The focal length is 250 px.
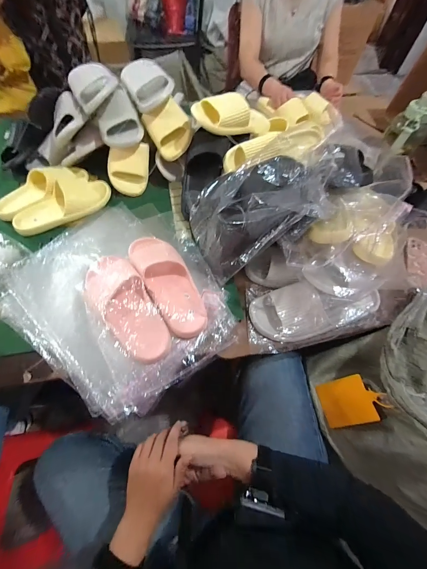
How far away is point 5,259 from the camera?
54.7cm

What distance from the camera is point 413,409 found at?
39.8 centimetres

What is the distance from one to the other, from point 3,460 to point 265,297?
2.401 feet

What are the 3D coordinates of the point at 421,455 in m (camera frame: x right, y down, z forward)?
(0.355, 0.292, 0.432)

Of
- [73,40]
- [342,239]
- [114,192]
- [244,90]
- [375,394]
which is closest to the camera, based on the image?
[342,239]

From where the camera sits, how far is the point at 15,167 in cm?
68.7

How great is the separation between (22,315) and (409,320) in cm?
78.1

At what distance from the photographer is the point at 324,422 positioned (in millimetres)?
534

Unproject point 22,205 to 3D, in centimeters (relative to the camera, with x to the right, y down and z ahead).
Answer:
(-49.8, -20.6, 65.8)

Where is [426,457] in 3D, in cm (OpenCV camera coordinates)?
(35.9, 29.1, 42.6)

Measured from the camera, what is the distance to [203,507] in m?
0.499

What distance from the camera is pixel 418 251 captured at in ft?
2.138

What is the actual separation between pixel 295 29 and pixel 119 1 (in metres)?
1.421

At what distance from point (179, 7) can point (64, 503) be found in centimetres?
246.3

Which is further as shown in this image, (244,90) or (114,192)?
(244,90)

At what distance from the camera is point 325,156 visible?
45.1 cm

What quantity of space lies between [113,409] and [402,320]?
589 mm

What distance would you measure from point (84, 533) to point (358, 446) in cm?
51.6

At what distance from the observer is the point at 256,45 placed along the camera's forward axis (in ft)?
3.184

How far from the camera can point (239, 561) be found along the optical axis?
0.339 metres

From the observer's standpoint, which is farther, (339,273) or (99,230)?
(99,230)

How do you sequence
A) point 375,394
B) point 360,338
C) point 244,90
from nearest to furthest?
point 375,394, point 360,338, point 244,90

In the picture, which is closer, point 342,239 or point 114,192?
point 342,239
